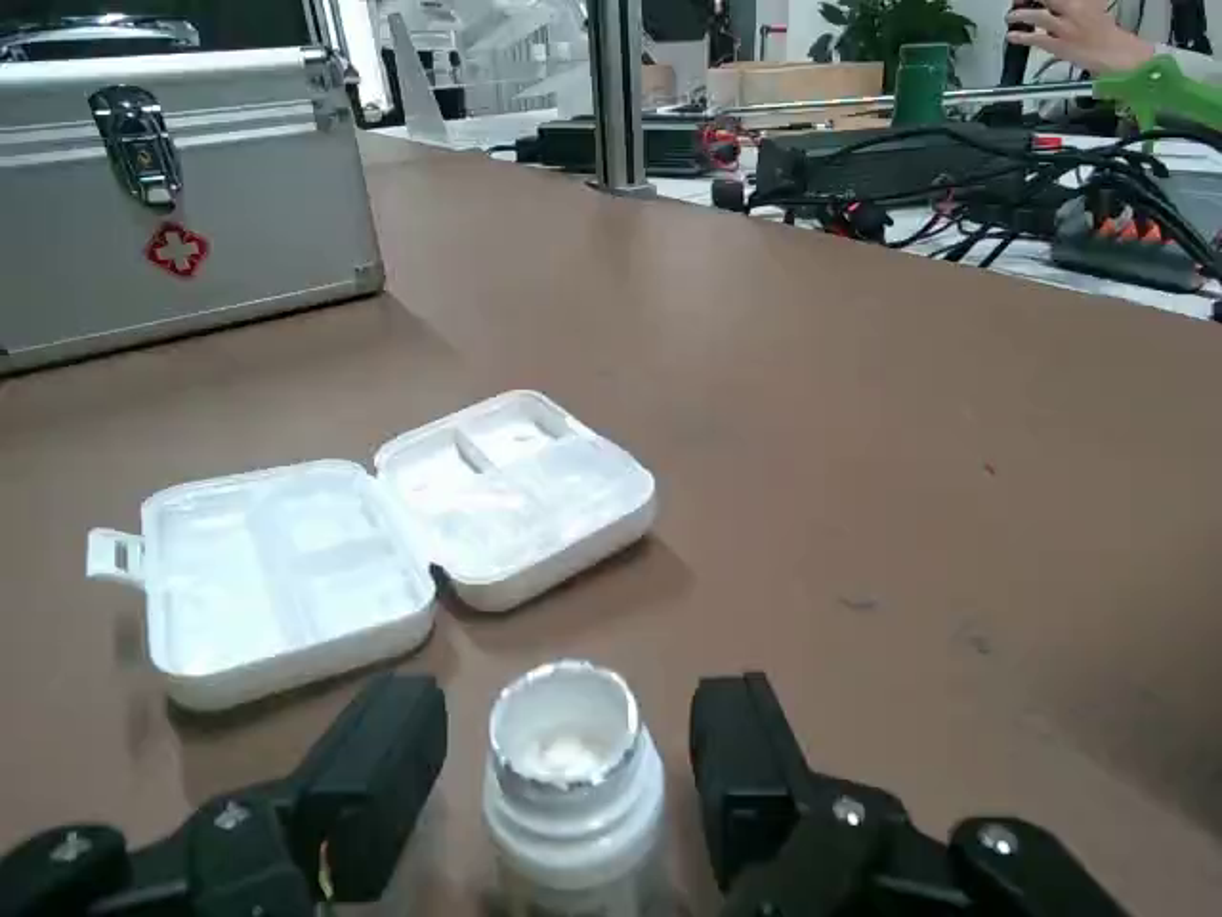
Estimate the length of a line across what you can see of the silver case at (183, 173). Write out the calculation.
Actual size ≈ 15.7 cm
Endpoints: (177, 56), (192, 331)
Size in pixels = √((192 − 177)² + (331 − 56)²) = 275 px
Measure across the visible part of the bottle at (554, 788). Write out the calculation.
Actual size ≈ 3.2 cm
Endpoints: (484, 788), (663, 788)
Size in pixels = 663 − 484 = 179 px
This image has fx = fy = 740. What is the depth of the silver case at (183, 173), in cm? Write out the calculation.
Depth = focal length × actual size ÷ size in pixels = 740 × 15.7 ÷ 275 = 42.2 cm
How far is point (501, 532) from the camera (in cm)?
24.0
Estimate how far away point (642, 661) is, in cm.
21.0
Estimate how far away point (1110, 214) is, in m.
0.482
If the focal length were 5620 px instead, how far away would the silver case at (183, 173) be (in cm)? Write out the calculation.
Depth = focal length × actual size ÷ size in pixels = 5620 × 15.7 ÷ 275 = 320.9 cm
